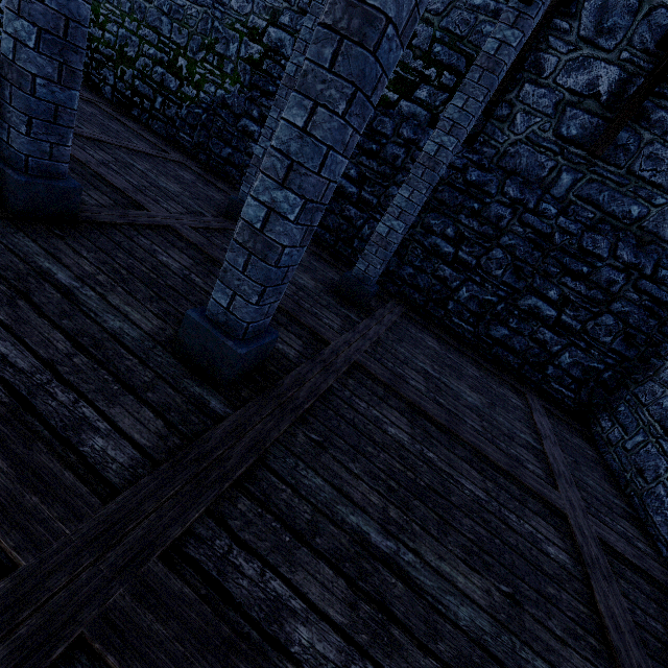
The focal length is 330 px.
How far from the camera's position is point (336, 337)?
4078 millimetres

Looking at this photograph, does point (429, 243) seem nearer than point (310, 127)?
No

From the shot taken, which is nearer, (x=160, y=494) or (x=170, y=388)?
(x=160, y=494)

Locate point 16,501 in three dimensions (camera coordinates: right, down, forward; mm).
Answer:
(-1294, 682, 1359)

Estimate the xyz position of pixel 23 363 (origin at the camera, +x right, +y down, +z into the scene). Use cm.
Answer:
(-175, 17, 189)

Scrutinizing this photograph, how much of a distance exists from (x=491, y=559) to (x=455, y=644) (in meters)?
0.79

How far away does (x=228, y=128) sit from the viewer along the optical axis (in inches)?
323

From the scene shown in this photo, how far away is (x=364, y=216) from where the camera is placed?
23.3 feet

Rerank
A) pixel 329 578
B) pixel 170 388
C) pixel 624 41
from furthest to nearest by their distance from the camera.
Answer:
pixel 624 41 → pixel 170 388 → pixel 329 578

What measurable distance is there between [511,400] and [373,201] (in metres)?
4.64

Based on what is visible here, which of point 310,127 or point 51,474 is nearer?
point 51,474

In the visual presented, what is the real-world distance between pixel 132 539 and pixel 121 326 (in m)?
1.59

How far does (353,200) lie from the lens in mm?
7156

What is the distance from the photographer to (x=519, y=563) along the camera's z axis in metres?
2.53

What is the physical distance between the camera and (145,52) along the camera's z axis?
28.5ft

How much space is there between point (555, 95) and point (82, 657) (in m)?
8.43

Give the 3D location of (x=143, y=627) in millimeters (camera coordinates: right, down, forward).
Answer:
(-710, 1095, 1245)

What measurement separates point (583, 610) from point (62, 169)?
5.61m

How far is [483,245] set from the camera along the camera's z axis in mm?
6453

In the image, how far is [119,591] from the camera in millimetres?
1293

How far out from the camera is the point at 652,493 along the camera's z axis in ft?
14.2

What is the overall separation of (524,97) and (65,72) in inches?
267

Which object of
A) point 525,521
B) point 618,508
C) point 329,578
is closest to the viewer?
point 329,578
